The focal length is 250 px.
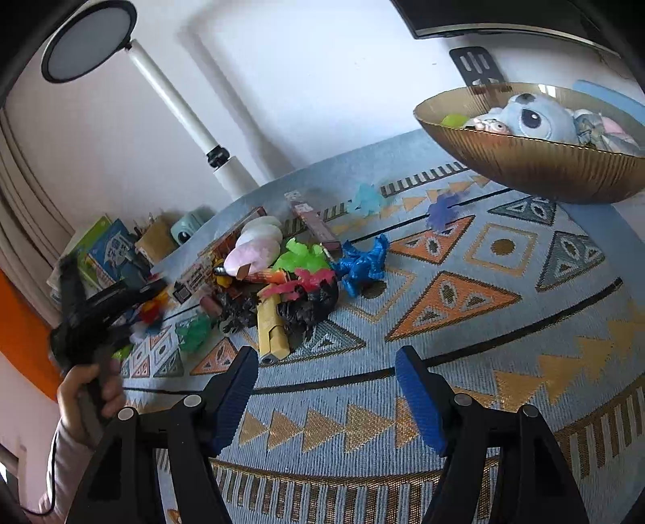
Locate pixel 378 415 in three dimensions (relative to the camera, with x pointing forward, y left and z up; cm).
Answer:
(12.2, -2.9, -7.1)

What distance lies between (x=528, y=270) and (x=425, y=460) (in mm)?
129

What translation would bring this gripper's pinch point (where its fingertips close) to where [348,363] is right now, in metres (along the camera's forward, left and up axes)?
(0.024, -0.014, -0.013)

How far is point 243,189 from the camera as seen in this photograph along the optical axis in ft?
1.186

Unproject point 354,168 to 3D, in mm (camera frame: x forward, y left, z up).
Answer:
(316, -41, 162)

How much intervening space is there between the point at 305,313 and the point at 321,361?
0.038 meters

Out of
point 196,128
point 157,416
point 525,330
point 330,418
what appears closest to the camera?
point 157,416

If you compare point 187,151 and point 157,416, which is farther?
point 187,151

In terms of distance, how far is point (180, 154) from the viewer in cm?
36.8

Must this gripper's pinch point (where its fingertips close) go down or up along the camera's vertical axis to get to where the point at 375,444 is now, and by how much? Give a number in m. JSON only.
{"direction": "down", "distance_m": 0.047}

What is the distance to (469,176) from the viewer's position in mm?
213

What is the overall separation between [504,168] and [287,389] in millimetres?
218

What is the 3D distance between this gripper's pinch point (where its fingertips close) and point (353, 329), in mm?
44

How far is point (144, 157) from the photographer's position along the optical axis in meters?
0.365

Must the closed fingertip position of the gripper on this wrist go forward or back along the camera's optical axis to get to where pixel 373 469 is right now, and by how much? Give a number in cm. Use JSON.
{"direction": "back", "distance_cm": 2.7}

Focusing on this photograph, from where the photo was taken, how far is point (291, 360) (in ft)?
0.581

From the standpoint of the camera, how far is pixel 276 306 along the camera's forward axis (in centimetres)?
20.1

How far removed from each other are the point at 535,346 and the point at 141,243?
0.643m

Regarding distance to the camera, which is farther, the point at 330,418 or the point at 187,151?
the point at 187,151

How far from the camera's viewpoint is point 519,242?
0.454 ft

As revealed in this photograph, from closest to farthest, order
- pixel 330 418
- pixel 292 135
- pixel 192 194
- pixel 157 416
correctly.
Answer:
pixel 157 416 → pixel 330 418 → pixel 292 135 → pixel 192 194

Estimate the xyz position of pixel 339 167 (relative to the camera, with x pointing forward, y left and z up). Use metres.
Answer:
(0.326, -0.020, 0.167)

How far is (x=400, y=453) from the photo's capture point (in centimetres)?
10.2

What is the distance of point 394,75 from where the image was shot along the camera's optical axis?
260mm

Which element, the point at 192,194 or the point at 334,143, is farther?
the point at 192,194

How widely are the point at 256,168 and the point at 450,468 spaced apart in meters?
0.462

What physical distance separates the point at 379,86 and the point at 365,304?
0.329m
